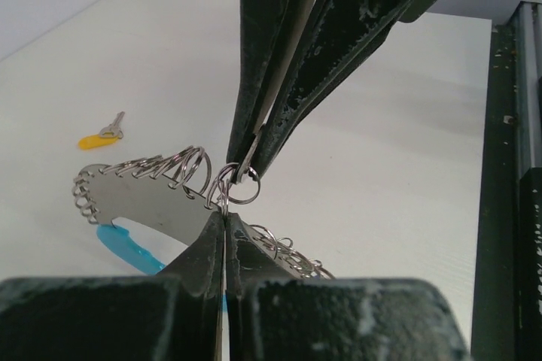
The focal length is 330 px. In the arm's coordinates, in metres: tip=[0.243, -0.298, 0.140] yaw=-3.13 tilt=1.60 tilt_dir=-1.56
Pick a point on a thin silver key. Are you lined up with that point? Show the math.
Thin silver key: at (247, 161)
Spot straight below the gripper: (242, 316)
Error right in the image ≈ 0.012 m
Error up in the image ≈ 0.000 m
Image right, in the arm's axes = (cos(yaw), sin(yaw)) = (cos(-3.13), sin(-3.13)) = (-1.000, -0.012)
Image up, in the arm's axes = (-sin(yaw), cos(yaw)) = (0.012, -1.000)
Move = error right × image right + error up × image up = 0.012 × (-1.000, -0.012) + 0.000 × (0.012, -1.000) = (-0.012, 0.000) m
Goal = tip + move = (0.243, -0.298) + (-0.012, 0.000) = (0.231, -0.298) m
Distance to move = √((-0.012)² + 0.000²) = 0.012 m
Lined up (within 0.02 m)? 0.012 < 0.02, so yes
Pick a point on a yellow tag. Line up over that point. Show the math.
Yellow tag: at (98, 138)
Spot straight below the gripper: (242, 316)
Error right in the image ≈ -0.165 m
Error up in the image ≈ 0.210 m
Image right, in the arm's axes = (cos(yaw), sin(yaw)) = (cos(-3.13), sin(-3.13)) = (-1.000, -0.012)
Image up, in the arm's axes = (-sin(yaw), cos(yaw)) = (0.012, -1.000)
Move = error right × image right + error up × image up = -0.165 × (-1.000, -0.012) + 0.210 × (0.012, -1.000) = (0.168, -0.208) m
Goal = tip + move = (0.243, -0.298) + (0.168, -0.208) = (0.411, -0.506) m
Distance to move = √(0.168² + (-0.208)²) = 0.267 m
Already lined up (within 0.02 m)? 0.267 ≥ 0.02, so no
